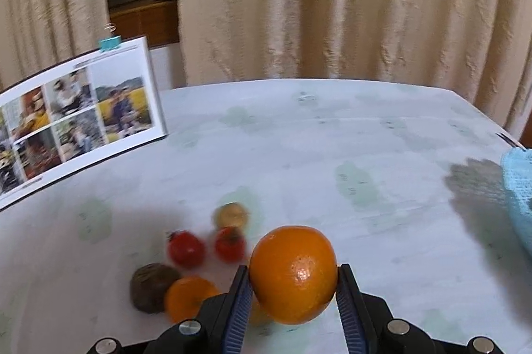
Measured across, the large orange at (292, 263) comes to thirty-four millimetres.
